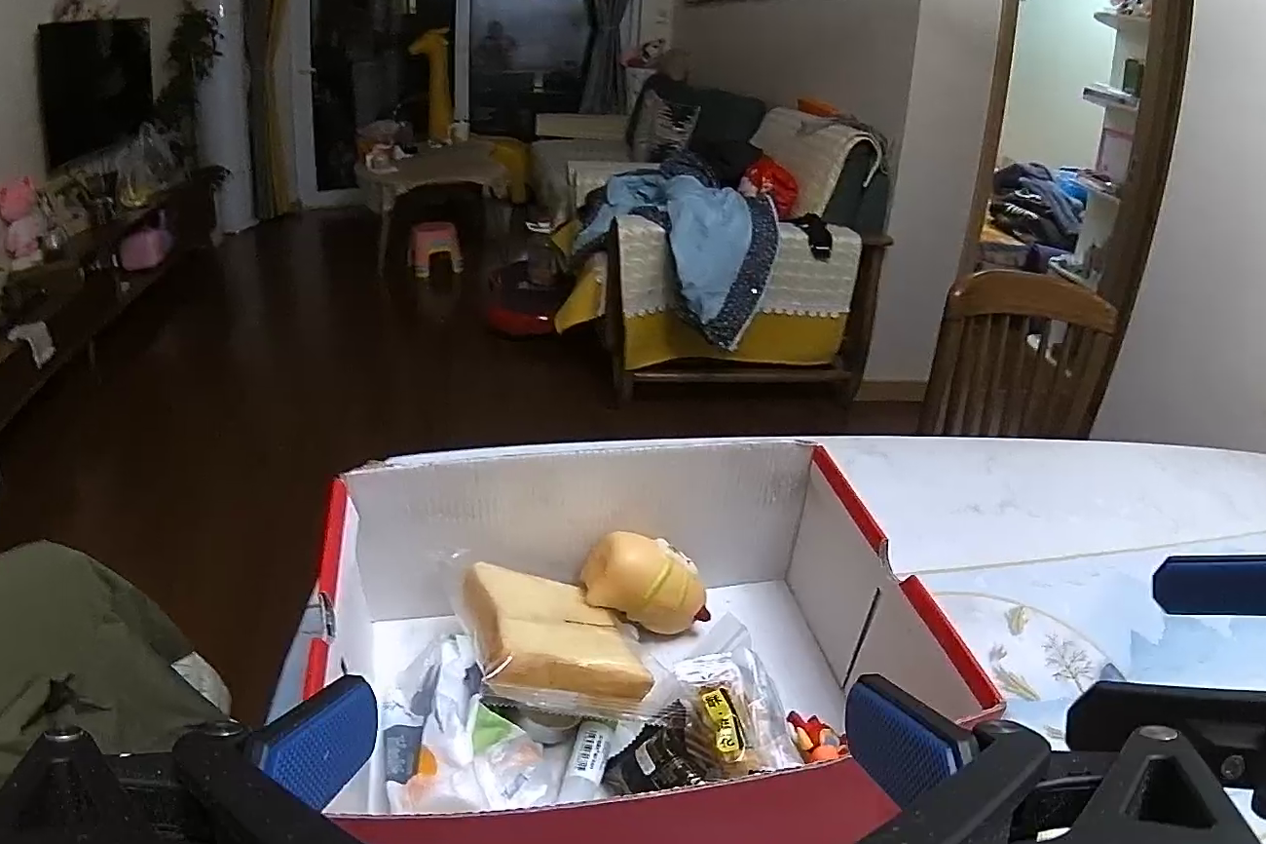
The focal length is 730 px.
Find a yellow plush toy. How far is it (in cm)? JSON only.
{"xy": [646, 585], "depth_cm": 40.5}
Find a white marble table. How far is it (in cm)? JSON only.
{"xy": [1108, 502], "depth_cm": 59.5}
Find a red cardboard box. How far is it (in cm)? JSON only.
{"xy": [621, 824], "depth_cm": 24.3}
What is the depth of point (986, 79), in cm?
174.4
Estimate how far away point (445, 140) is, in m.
3.810
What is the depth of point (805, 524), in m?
0.450
